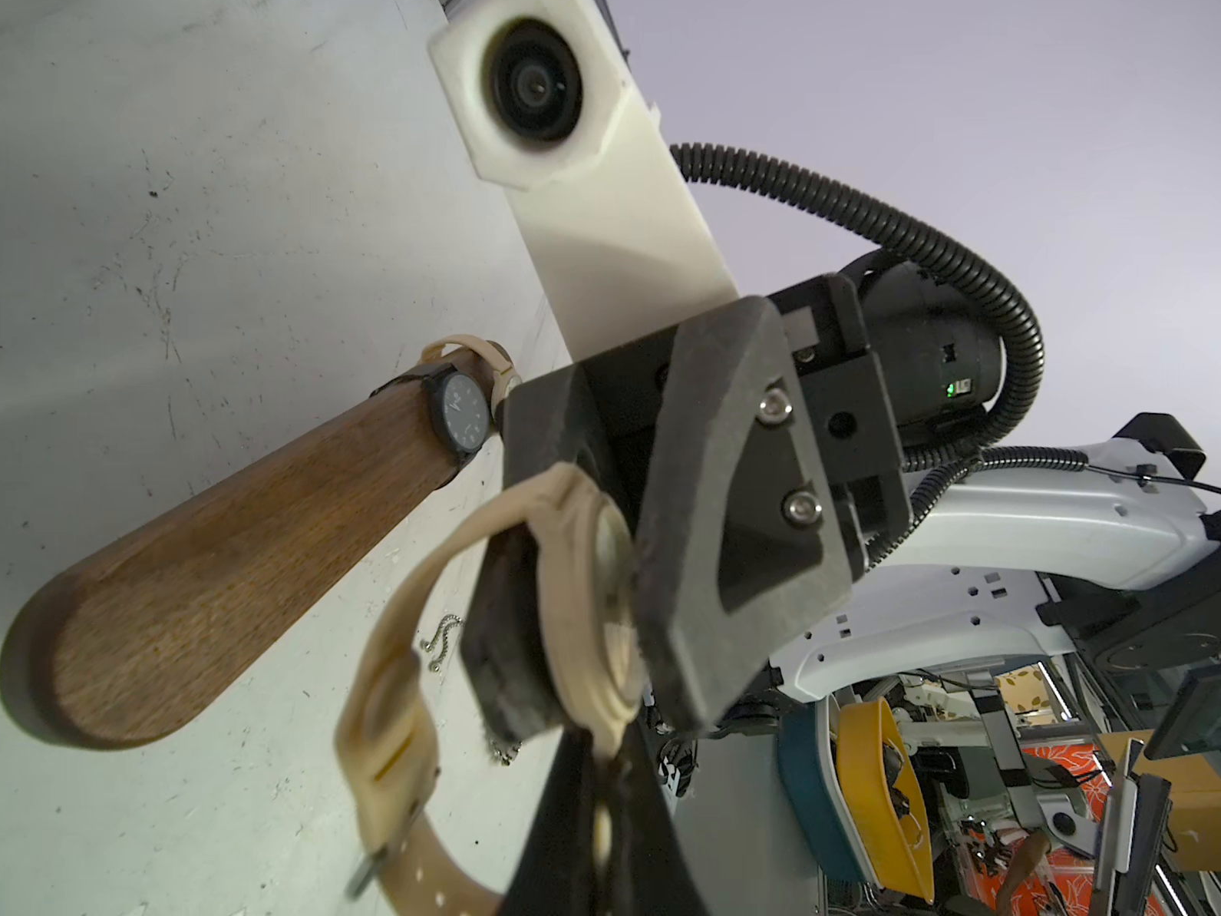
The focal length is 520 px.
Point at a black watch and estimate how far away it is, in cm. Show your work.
Pixel: (460, 408)
Endpoints: (406, 372), (486, 439)
Apparent size = √((486 - 406)² + (439 - 372)²) = 104 px
True size ≈ 5.2 cm
Depth = focal length × true size / apparent size = 520 × 5.2 / 104 = 26.0 cm
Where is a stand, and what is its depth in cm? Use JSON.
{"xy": [226, 570], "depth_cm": 15.9}
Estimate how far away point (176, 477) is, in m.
0.23
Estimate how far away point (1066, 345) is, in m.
0.58
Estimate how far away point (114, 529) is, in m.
0.21
